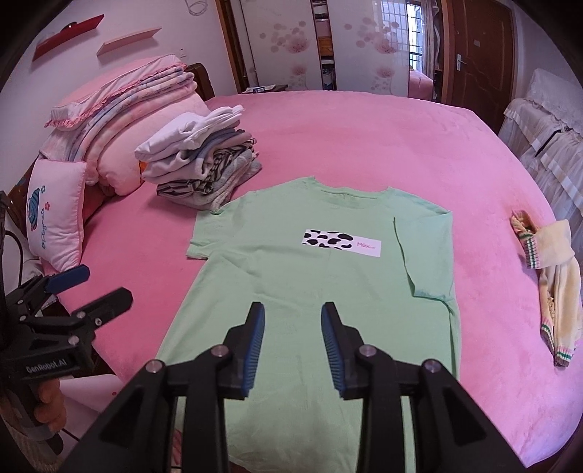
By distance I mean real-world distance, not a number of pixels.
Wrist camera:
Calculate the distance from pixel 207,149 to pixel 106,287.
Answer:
Around 15.9 inches, point to point.
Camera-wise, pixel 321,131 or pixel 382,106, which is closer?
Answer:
That's pixel 321,131.
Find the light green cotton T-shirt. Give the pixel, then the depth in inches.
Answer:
313,291, 13.0 inches
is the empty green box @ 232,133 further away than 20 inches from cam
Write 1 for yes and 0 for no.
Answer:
I can't find the empty green box in this picture.
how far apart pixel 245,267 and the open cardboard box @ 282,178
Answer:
This image doesn't seem to have an open cardboard box in it.
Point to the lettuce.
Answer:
I don't see any lettuce in this image.
